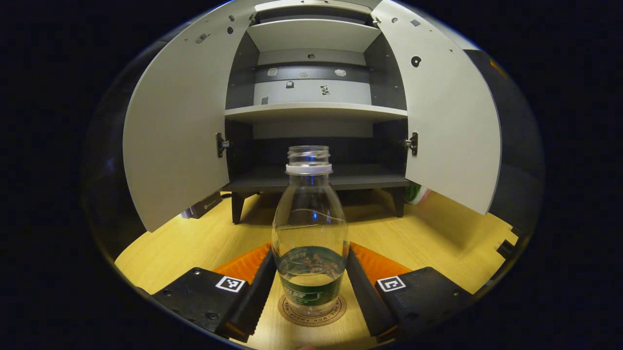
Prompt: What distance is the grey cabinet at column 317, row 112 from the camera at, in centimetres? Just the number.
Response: 35.0

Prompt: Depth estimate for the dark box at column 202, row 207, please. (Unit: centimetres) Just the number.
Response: 41.3

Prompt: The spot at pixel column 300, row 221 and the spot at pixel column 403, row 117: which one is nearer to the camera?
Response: spot at pixel column 300, row 221

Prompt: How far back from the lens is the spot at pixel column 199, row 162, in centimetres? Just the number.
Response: 22.5

